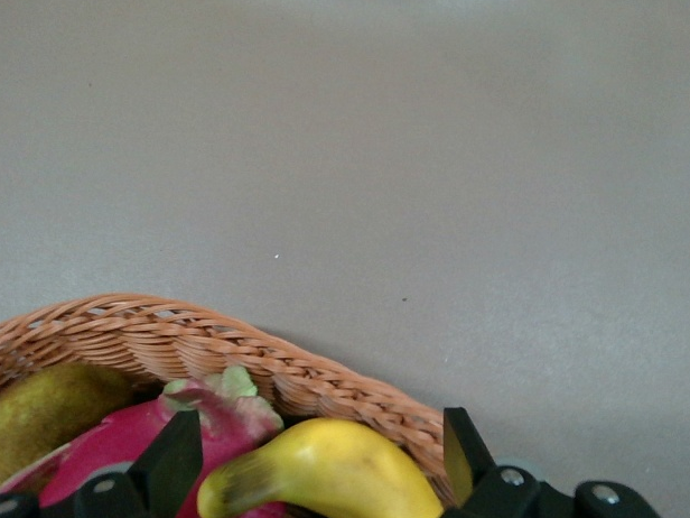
1. Give me the depth of the banana located at (326,473). Use cm. Roughly is fine. Answer in JSON.
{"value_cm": 17}
2. The point at (632,122) is how far from the camera? Use cm. Roughly is fine. Answer in JSON.
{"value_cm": 30}
3. Which one's further back, the point at (260,334) or the point at (119,176)? Answer in JSON.
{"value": "point at (119,176)"}
